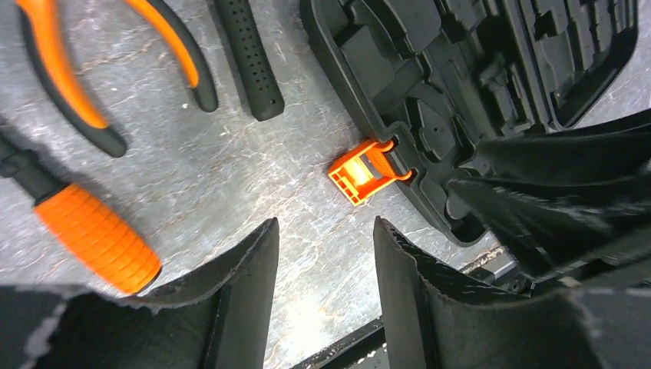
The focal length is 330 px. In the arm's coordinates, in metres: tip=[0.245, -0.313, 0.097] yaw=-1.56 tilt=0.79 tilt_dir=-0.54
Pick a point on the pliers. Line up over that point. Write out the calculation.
Pliers: pixel (46, 15)
Spot straight below the gripper: (267, 188)
Gap right in the image: about -0.098 m
Gap up in the image: about 0.090 m
Image right, in the arm's axes = (cos(yaw), sin(yaw)) = (cos(-1.56), sin(-1.56)) = (0.011, -1.000)
Image up, in the arm's axes = (-sin(yaw), cos(yaw)) = (1.000, 0.011)
Move = gap right * image right + gap up * image up = -0.098 * (0.011, -1.000) + 0.090 * (1.000, 0.011) = (0.089, 0.099) m
Target = tip + move = (0.245, -0.313) + (0.089, 0.099) = (0.334, -0.214) m
Length of the move = sqrt(0.089^2 + 0.099^2) = 0.133 m
Already lined up (within 0.02 m)? 0.133 >= 0.02, so no
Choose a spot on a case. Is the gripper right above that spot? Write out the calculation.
Case: pixel (455, 73)
Spot straight below the gripper: (267, 188)
Gap right in the image: about 0.150 m
Gap up in the image: about 0.078 m
Image right, in the arm's axes = (cos(yaw), sin(yaw)) = (cos(-1.56), sin(-1.56)) = (0.011, -1.000)
Image up, in the arm's axes = (-sin(yaw), cos(yaw)) = (1.000, 0.011)
Move = gap right * image right + gap up * image up = 0.150 * (0.011, -1.000) + 0.078 * (1.000, 0.011) = (0.080, -0.149) m
Target = tip + move = (0.245, -0.313) + (0.080, -0.149) = (0.325, -0.462) m
Length of the move = sqrt(0.080^2 + (-0.149)^2) = 0.169 m
Lined up (within 0.02 m)? 0.169 >= 0.02, so no
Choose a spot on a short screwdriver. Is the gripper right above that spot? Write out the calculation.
Short screwdriver: pixel (89, 228)
Spot straight below the gripper: (267, 188)
Gap right in the image: about -0.097 m
Gap up in the image: about -0.004 m
Image right, in the arm's axes = (cos(yaw), sin(yaw)) = (cos(-1.56), sin(-1.56)) = (0.011, -1.000)
Image up, in the arm's axes = (-sin(yaw), cos(yaw)) = (1.000, 0.011)
Move = gap right * image right + gap up * image up = -0.097 * (0.011, -1.000) + (-0.004) * (1.000, 0.011) = (-0.005, 0.097) m
Target = tip + move = (0.245, -0.313) + (-0.005, 0.097) = (0.240, -0.216) m
Length of the move = sqrt((-0.005)^2 + 0.097^2) = 0.097 m
Lined up (within 0.02 m)? 0.097 >= 0.02, so no
